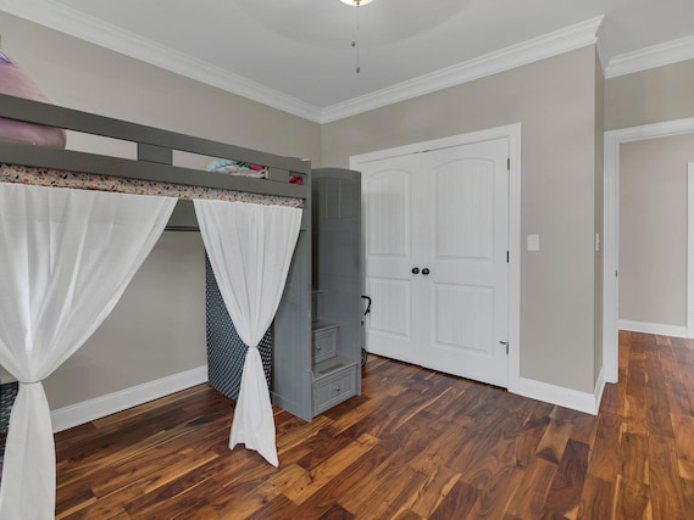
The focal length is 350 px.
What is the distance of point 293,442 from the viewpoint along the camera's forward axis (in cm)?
202

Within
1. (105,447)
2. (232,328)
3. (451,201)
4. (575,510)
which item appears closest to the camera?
(575,510)

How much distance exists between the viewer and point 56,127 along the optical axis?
1258 mm

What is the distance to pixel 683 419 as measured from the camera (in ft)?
7.69

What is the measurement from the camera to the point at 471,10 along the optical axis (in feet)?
7.11

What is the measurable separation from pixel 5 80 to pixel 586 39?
10.1 feet

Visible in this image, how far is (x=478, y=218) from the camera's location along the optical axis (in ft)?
9.44

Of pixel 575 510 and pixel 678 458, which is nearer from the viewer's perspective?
pixel 575 510

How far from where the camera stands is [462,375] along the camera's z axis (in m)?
3.00

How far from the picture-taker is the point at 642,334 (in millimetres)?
4521

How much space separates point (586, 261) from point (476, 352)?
105 cm

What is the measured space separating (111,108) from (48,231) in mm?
1462

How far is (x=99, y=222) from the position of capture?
4.46ft

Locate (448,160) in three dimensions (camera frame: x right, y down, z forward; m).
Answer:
(0.84, -0.84, 3.01)

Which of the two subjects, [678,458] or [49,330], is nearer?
[49,330]

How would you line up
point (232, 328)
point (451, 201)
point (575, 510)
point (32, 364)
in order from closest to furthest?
point (32, 364), point (575, 510), point (232, 328), point (451, 201)

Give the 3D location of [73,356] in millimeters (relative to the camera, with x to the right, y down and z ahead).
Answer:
(-1717, 604, 2134)

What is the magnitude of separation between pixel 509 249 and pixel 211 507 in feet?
8.11

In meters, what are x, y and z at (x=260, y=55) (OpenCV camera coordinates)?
(-0.65, -1.54, 2.62)

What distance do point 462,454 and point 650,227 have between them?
14.3 feet

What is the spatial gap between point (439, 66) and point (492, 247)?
1.50m

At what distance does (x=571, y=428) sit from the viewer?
2.24m

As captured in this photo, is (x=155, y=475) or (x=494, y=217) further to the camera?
(x=494, y=217)
